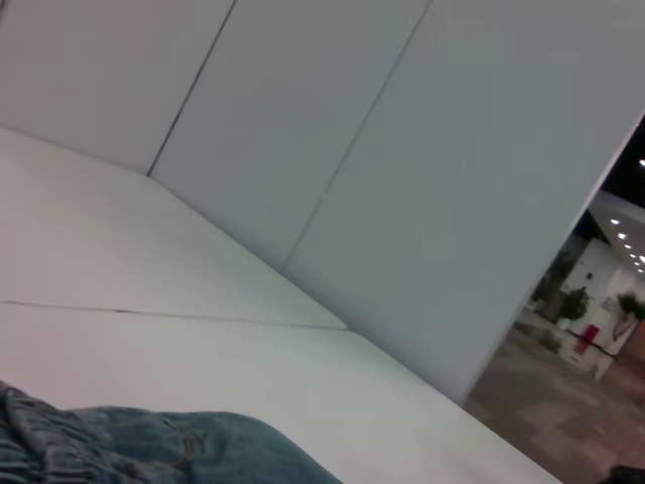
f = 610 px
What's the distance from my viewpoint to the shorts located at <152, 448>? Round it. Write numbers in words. thirty-nine centimetres
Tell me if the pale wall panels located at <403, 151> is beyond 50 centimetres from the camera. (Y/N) Y
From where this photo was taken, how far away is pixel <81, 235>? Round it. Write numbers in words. seventy-two centimetres
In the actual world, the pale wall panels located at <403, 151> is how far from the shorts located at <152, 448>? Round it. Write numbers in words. sixty-nine centimetres
